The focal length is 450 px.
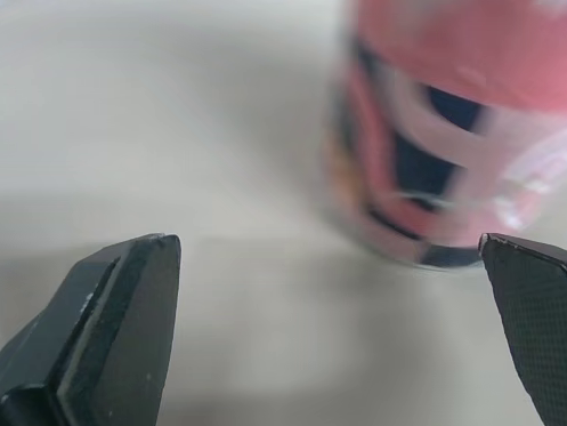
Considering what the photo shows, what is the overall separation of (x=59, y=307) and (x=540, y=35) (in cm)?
8.7

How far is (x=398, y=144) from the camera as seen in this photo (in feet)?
0.338

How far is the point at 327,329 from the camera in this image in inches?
4.22

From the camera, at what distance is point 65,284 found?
0.069 meters

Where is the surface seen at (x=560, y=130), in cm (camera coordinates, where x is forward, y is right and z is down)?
(9.0, 5.7, -1.7)

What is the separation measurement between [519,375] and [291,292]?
53 mm

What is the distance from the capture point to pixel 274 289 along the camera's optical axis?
0.372 feet

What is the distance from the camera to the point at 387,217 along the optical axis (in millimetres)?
118

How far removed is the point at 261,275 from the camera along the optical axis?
0.380 feet

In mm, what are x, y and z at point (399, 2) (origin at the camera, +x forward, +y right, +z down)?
(82, 22, -39)

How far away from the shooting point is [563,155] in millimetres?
99

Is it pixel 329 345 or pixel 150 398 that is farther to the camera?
pixel 329 345

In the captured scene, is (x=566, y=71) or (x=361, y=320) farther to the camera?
(x=361, y=320)

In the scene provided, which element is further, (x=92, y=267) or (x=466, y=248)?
(x=466, y=248)

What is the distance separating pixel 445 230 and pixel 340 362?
0.138 ft

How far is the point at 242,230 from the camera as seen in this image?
0.125 m

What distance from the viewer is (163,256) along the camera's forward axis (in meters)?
0.087

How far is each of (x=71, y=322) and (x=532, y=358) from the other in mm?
80

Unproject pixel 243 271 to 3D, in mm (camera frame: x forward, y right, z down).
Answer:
(116, -10, 15)
